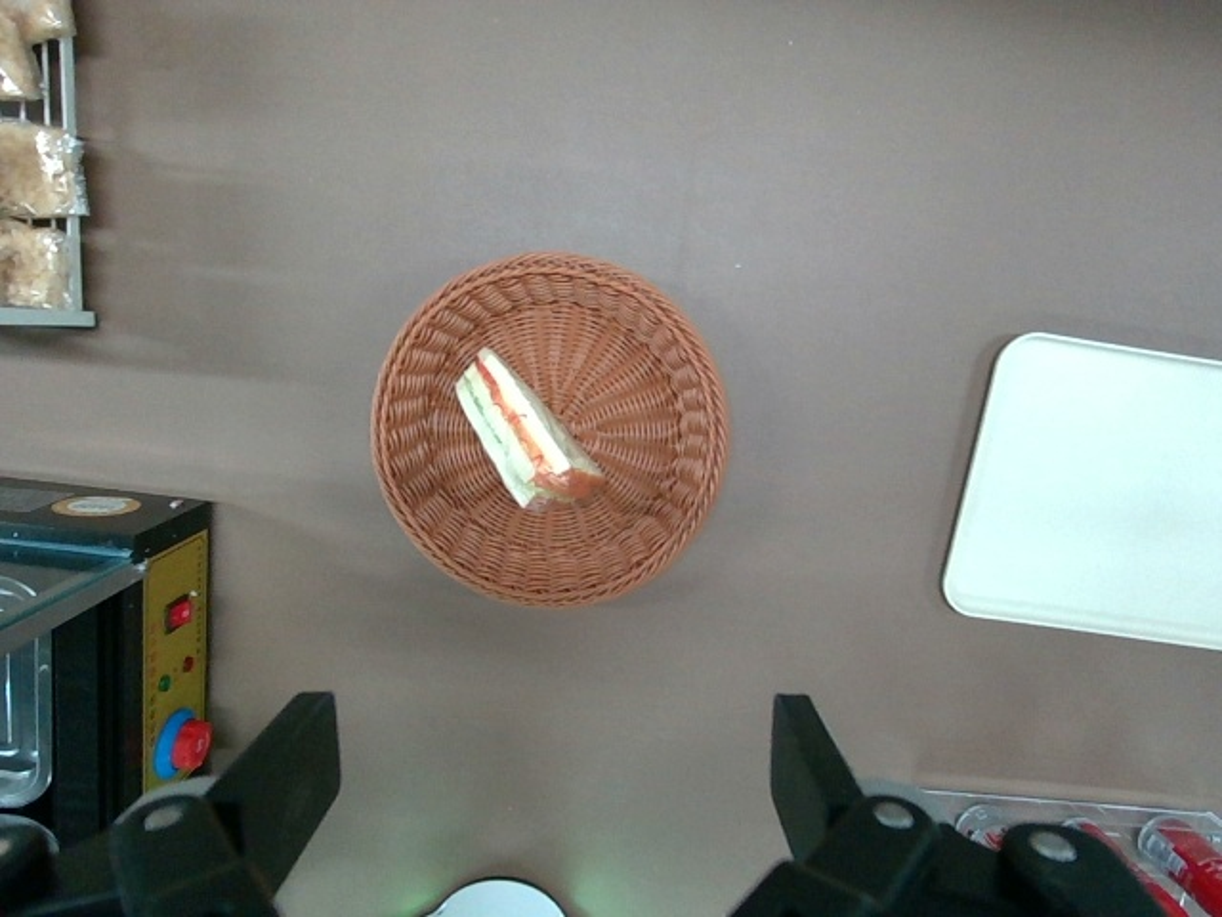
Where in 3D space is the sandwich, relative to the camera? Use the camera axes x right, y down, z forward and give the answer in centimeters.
(-6.8, -2.7, 55.9)

